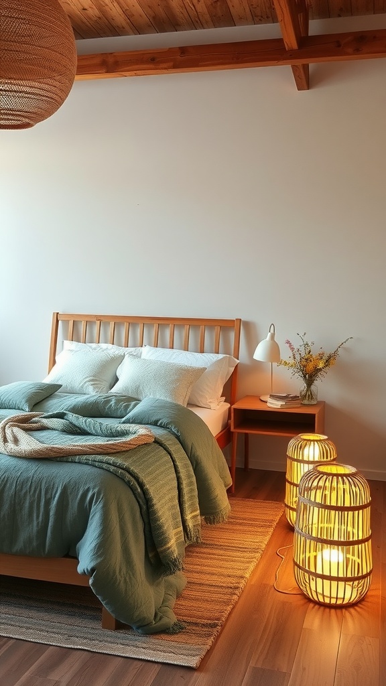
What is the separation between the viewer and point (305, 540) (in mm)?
2521

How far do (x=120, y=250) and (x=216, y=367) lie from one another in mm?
1176

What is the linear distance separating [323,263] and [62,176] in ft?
6.56

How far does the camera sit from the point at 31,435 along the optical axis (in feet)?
9.61

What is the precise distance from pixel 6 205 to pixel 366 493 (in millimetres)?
3557

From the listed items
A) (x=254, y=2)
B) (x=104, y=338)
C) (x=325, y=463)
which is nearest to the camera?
(x=325, y=463)

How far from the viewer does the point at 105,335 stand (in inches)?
187

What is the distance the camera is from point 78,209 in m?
4.78

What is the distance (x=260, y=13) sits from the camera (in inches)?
164

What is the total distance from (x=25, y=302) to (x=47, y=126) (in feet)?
4.28

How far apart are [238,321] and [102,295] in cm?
105

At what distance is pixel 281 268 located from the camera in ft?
14.3

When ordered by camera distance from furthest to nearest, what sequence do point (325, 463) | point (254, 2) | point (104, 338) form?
1. point (104, 338)
2. point (254, 2)
3. point (325, 463)

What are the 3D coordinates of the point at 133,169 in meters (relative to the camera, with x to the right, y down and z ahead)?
(-0.43, -1.24, 4.65)

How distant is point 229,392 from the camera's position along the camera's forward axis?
178 inches

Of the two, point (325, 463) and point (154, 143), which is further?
point (154, 143)

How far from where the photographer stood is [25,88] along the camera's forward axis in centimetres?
203

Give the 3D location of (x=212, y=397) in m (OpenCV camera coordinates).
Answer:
(0.12, 0.34, 4.12)

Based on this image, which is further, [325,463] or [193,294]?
[193,294]

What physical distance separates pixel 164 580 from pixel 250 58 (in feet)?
9.89

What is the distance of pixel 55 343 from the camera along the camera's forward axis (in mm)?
4762

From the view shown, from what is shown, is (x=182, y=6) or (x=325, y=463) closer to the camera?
(x=325, y=463)

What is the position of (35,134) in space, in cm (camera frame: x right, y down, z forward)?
(-116, -153, 482)
